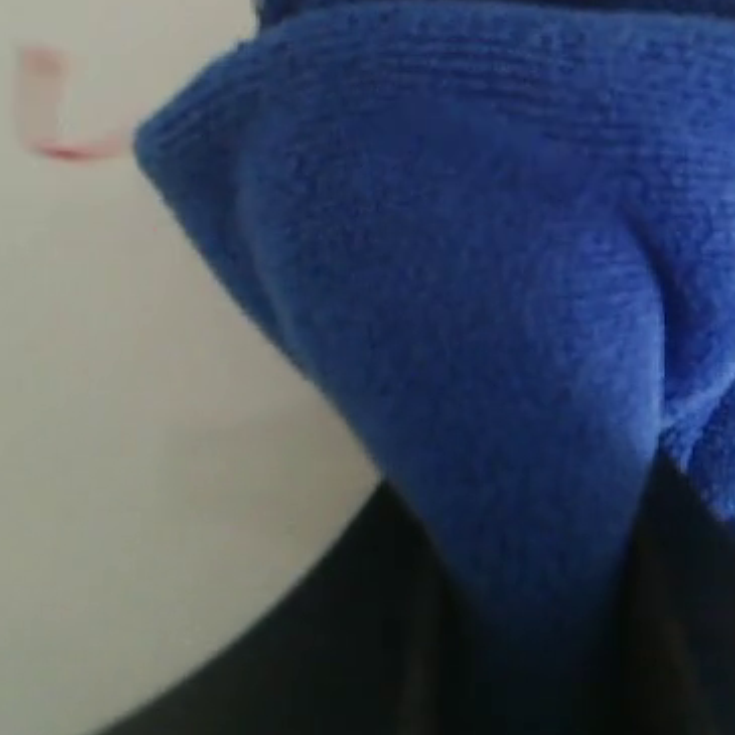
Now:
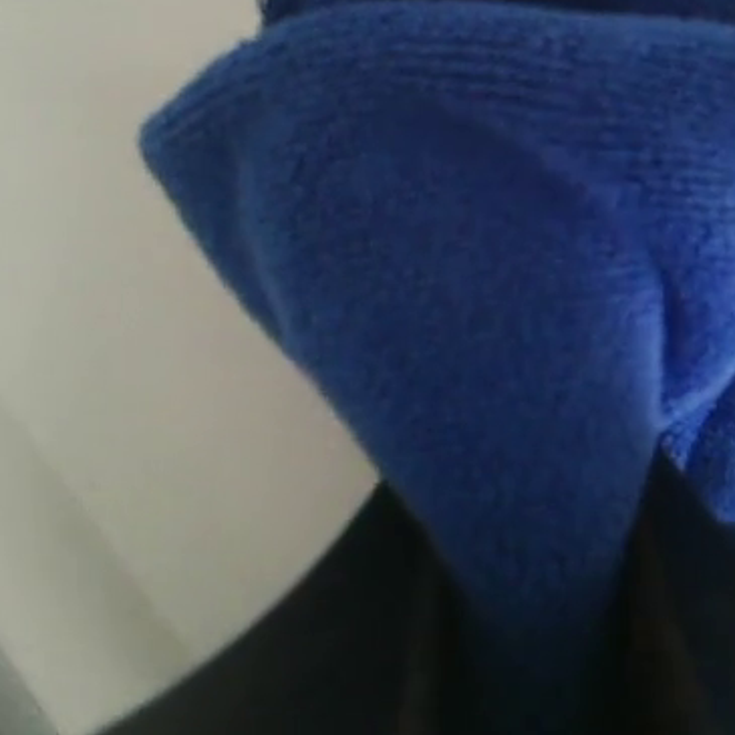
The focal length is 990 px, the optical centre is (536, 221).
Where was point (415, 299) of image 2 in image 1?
moved
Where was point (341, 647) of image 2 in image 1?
on the gripper
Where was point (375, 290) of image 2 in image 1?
moved
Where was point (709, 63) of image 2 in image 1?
moved
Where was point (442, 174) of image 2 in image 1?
moved
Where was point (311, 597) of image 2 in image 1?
on the gripper
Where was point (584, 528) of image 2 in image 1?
on the gripper
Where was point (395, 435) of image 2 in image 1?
on the gripper
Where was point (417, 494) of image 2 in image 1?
on the gripper
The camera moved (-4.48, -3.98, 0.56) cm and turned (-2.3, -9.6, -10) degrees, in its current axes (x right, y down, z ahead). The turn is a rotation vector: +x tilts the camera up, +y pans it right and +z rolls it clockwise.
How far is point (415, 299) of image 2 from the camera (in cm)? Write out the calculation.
Match in image 1: it moved, so can't triangulate
Depth by eye ≈ 8.4 cm
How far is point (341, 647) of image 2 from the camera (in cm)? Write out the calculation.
Match in image 1: it moves with the camera, so can't triangulate
Depth by eye ≈ 7.1 cm
